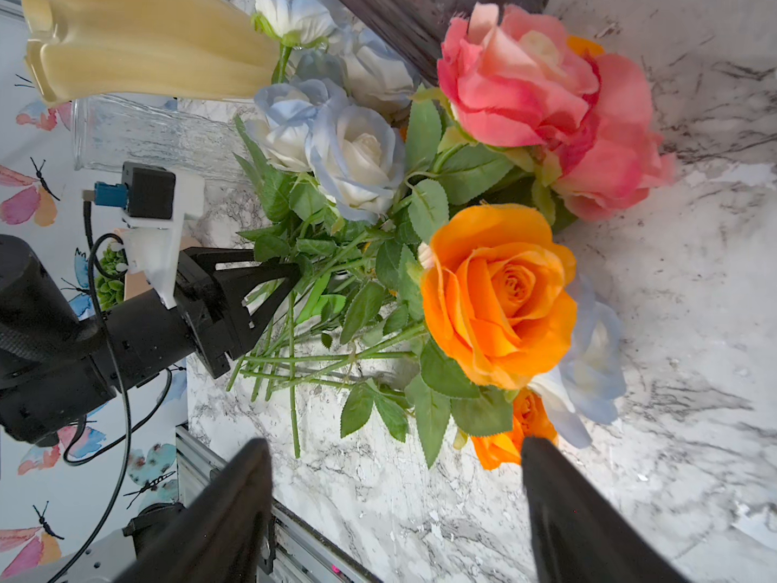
### If paint floods the photo upward from the bottom, does the orange rose near (500, 293) stay clear of it longer than the pale-blue roses near (349, 157)? Answer in JSON.
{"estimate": "no"}

### In 'from the camera, the orange rose near (500, 293) is on the ___ of the pale-blue roses near (349, 157)', which option is correct, right or left? Answer in JSON.
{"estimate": "right"}

### When swapping the pale-blue roses near (349, 157) and the orange rose near (500, 293), which object travels toward the left of the frame: the pale-blue roses near (349, 157) or the orange rose near (500, 293)? Answer in JSON.
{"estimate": "the orange rose"}

### Turn the image a quarter turn counterclockwise. Which of the pale-blue roses near (349, 157) or the orange rose near (500, 293) would then be further left? Answer in JSON.
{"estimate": "the pale-blue roses"}

